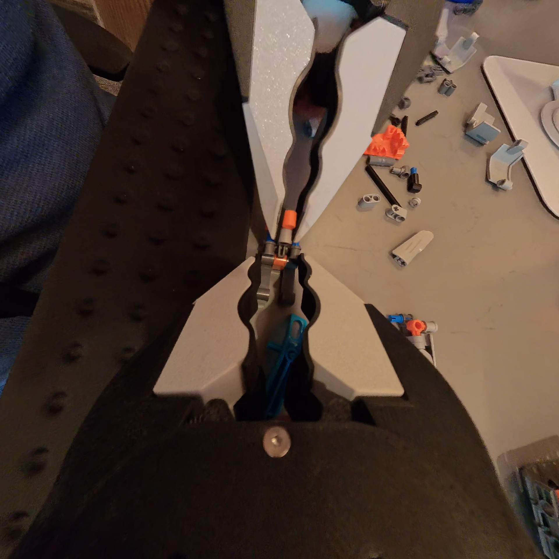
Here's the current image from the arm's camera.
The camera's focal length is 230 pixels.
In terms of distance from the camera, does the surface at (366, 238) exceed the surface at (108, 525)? yes
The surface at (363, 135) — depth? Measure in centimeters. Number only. 11.4
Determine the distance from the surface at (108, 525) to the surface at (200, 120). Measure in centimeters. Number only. 19.4
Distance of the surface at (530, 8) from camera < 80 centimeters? yes
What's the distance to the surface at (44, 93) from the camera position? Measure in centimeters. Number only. 14.8
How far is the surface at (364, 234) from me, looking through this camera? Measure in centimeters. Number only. 18.4
